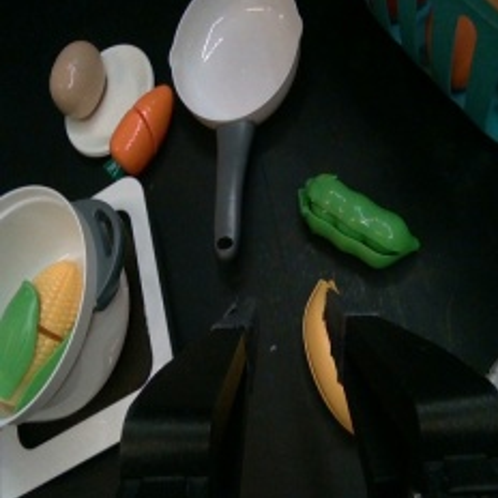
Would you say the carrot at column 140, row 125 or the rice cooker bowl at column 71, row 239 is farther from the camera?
The carrot is the farther one.

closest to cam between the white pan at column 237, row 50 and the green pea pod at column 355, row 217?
The green pea pod is nearer.

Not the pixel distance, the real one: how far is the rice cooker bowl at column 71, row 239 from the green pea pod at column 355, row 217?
Somewhere around 8.1 in.

